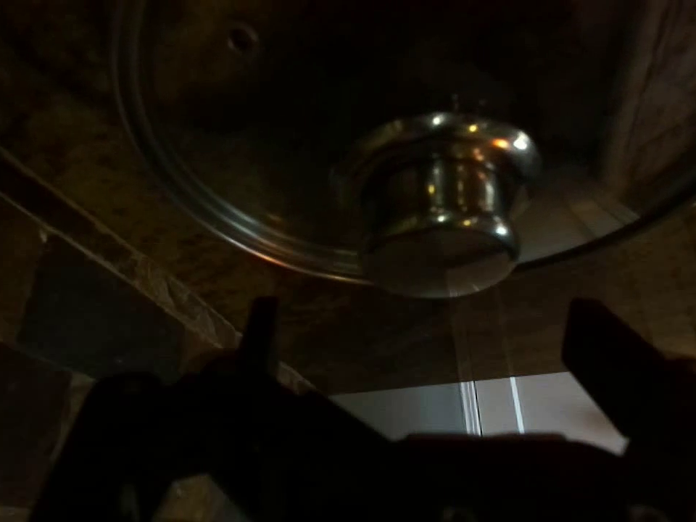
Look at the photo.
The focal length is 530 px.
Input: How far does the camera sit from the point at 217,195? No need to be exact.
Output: 203 mm from the camera.
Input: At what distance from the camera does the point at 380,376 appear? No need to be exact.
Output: 423 mm.
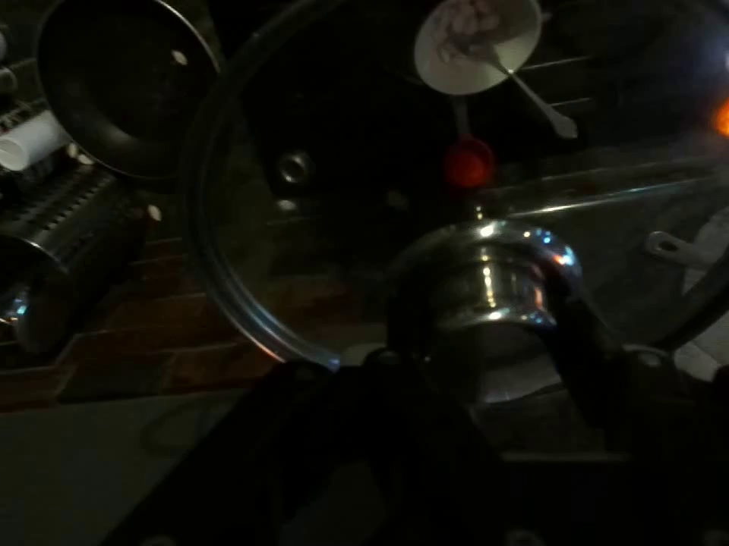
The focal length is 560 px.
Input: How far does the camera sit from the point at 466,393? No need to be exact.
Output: 161 mm from the camera.
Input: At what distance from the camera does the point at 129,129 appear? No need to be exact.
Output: 613 mm.
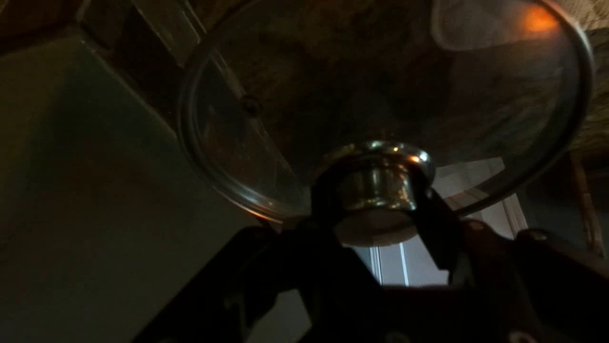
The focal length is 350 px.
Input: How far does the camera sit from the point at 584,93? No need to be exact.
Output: 156 mm from the camera.
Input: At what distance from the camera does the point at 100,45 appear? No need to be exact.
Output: 201 mm.
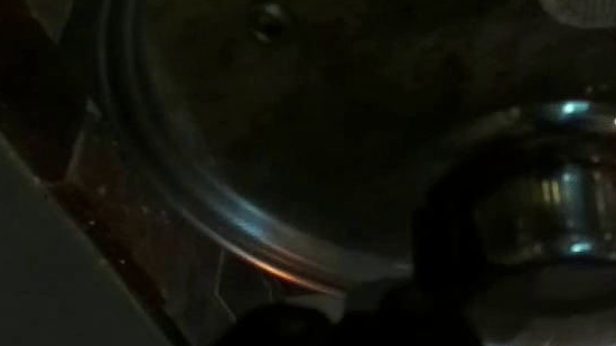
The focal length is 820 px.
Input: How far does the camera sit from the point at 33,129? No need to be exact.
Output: 331 mm from the camera.
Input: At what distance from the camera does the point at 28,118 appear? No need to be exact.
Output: 328 mm.
